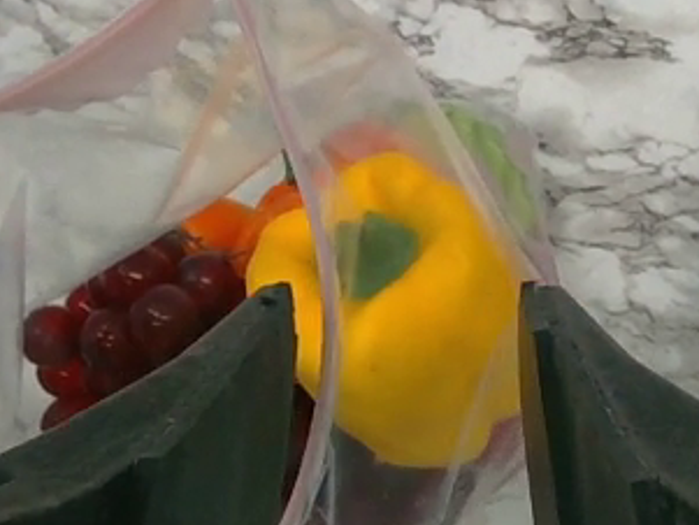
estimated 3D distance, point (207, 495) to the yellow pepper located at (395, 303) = 5 inches.
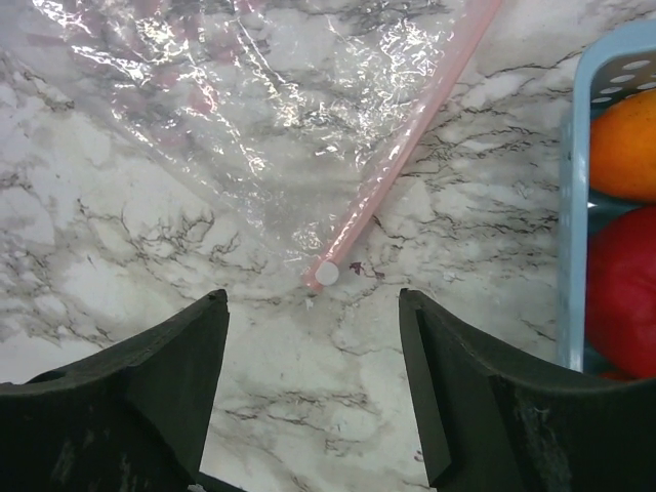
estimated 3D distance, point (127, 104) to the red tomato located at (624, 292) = 14 inches.
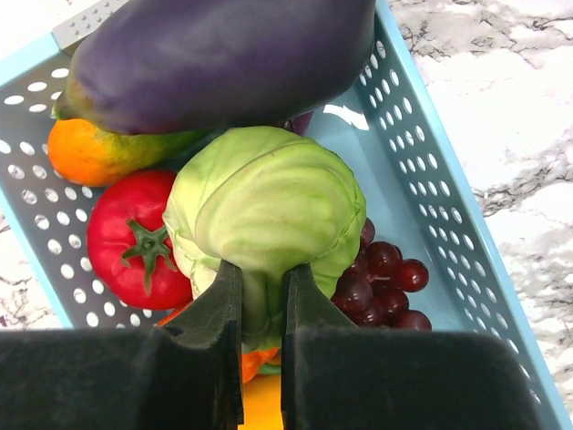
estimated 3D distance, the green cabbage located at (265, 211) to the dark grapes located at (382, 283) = 5 inches.
